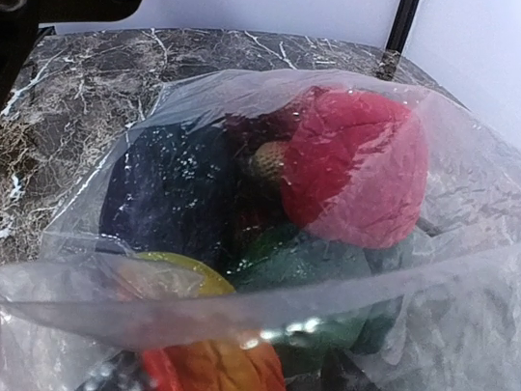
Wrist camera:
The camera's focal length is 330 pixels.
1. L/R offset to the bag at (x=469, y=211) from the tips in cm? Roughly is fine.
right by 22
